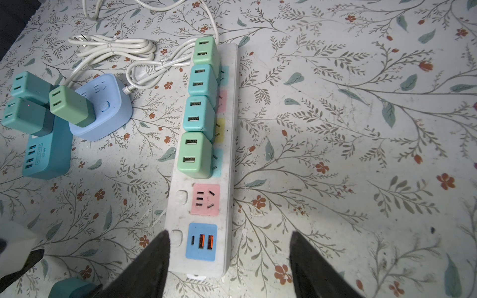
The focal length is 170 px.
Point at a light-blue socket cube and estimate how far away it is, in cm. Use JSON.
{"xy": [108, 108], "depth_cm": 27.3}
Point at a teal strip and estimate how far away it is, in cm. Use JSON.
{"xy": [47, 155], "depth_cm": 26.4}
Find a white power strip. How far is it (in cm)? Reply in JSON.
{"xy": [229, 155], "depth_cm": 21.2}
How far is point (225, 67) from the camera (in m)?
0.256
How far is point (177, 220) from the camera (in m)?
0.199
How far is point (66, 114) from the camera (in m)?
0.237
